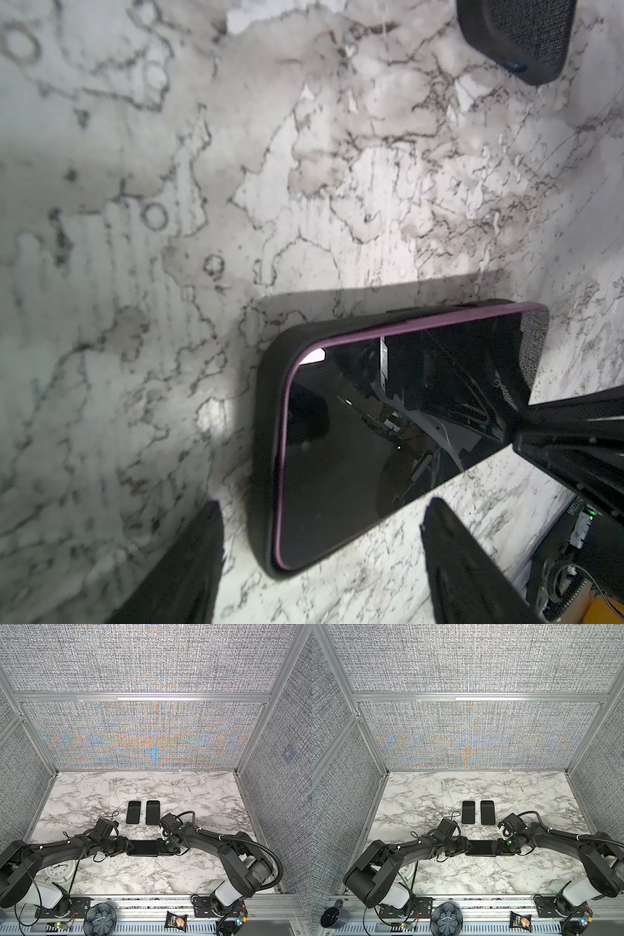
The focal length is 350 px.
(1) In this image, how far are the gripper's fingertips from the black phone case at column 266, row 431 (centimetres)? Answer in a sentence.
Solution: Right now, the black phone case at column 266, row 431 is 2.6 centimeters from the gripper tips.
